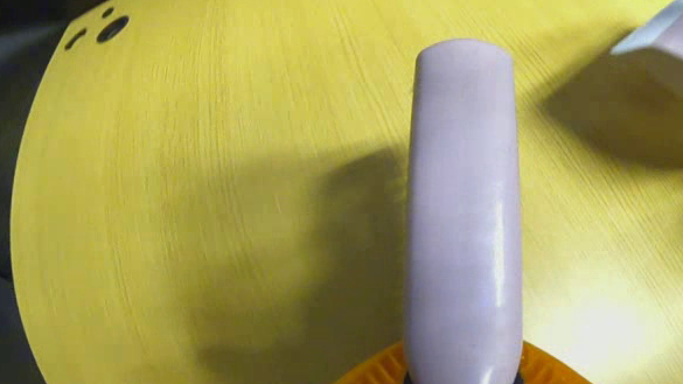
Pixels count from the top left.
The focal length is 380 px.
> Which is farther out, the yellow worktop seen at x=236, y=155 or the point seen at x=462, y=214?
yellow worktop
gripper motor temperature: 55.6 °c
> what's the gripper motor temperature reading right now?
55.6 °c
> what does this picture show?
it's a close view of a yellow wood-grain surface with a pale lilac bar and an orange part in front of it.
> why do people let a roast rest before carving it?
resting helps the meat hold on to its juices when it's cut.
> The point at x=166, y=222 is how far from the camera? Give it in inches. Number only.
9.4
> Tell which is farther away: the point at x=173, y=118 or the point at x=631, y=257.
point at x=173, y=118
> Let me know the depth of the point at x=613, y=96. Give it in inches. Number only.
8.4
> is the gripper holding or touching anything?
nothing that i can clearly see
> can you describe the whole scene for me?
a smooth, pale lilac rounded bar sticks up from the bottom of the view, with an orange part around its base. behind it is a yellow surface with a wood-like grain, some soft shadows and a bright patch of glare. part of a pale object pokes in at the top right, and there are a few dark marks at the top left.
